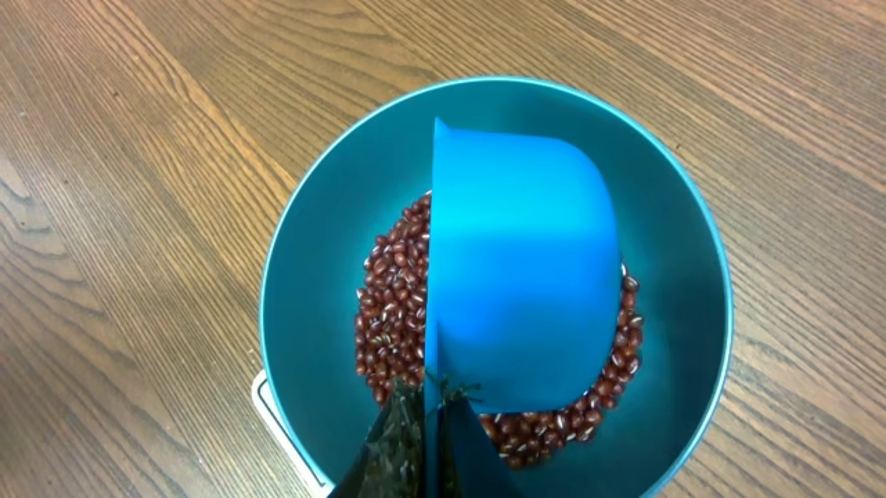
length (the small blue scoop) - 0.070 metres.
